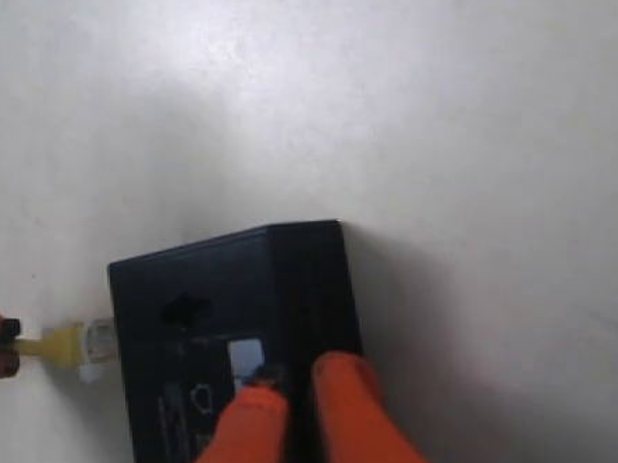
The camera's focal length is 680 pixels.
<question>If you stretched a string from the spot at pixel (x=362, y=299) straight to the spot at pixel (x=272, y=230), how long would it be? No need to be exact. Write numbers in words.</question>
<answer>three centimetres</answer>
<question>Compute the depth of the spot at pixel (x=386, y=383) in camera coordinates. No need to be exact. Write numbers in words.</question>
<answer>fourteen centimetres</answer>
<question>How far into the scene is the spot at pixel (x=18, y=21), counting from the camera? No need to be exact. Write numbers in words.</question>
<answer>twenty-two centimetres</answer>
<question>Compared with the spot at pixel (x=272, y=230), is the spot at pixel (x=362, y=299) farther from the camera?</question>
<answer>yes</answer>
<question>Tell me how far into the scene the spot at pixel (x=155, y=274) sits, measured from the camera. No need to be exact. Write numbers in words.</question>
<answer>fourteen centimetres</answer>
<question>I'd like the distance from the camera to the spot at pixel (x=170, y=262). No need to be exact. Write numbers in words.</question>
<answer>thirteen centimetres</answer>
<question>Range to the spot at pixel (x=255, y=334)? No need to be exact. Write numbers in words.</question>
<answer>twelve centimetres</answer>
